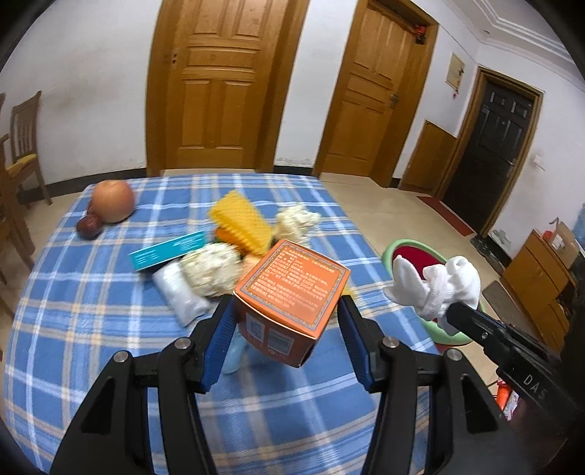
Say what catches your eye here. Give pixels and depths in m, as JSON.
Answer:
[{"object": "teal carton", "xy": [168, 250], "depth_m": 0.208}, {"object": "orange cardboard box", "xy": [289, 296], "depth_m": 0.099}]

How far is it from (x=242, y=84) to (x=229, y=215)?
5.340 ft

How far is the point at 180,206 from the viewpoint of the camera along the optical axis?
33.6 centimetres

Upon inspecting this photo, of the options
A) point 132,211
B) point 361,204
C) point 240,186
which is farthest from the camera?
point 361,204

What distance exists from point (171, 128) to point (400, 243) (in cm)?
174.5

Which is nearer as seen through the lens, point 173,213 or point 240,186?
point 173,213

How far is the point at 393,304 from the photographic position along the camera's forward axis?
0.27 meters

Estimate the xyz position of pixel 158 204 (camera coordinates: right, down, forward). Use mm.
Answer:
(-221, -62, 328)

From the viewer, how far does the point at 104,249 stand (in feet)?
0.76

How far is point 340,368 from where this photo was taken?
7.47 inches

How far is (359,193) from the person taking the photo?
1928 mm

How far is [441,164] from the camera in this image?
224.7 cm

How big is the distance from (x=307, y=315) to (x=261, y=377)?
0.398 feet

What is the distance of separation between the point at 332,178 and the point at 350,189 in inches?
8.62

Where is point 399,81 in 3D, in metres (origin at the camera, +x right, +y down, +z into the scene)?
(1.105, -1.613, 1.632)

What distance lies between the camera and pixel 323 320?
0.302 ft

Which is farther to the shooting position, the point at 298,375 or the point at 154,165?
the point at 154,165

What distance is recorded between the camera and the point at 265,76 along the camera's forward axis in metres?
1.36
